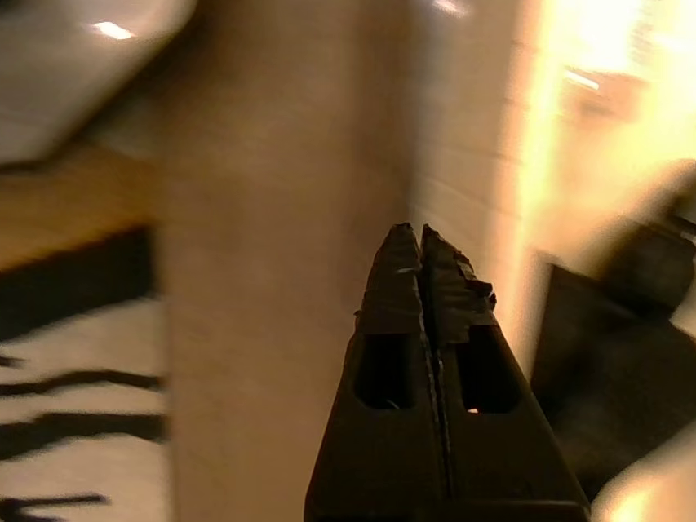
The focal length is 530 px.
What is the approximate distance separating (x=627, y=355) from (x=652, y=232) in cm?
8.4

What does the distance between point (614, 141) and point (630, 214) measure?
1.99 inches

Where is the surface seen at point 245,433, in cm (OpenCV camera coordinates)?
(-12.7, 21.4, 65.1)

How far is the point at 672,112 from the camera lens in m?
0.326

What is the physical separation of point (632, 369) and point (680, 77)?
0.186m

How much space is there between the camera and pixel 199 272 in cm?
59.2

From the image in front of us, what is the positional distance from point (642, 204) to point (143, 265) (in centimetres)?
51.1

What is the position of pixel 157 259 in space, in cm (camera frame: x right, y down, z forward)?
(-21.7, -0.1, 60.8)

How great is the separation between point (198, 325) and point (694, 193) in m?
0.497

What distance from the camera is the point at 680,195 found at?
0.325 metres

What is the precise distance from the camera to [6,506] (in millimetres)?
643

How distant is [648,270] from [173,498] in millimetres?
626

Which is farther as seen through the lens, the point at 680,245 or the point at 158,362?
the point at 158,362

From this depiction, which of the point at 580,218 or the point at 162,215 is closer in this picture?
the point at 580,218

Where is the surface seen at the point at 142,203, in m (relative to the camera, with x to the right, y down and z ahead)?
(-0.226, -0.063, 0.590)

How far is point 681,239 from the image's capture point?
312 mm

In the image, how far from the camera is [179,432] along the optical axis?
2.111 feet

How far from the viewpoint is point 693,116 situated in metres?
0.327

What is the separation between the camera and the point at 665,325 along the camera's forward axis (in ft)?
0.963

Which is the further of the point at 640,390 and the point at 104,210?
the point at 104,210

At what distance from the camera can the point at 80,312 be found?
61.0 centimetres
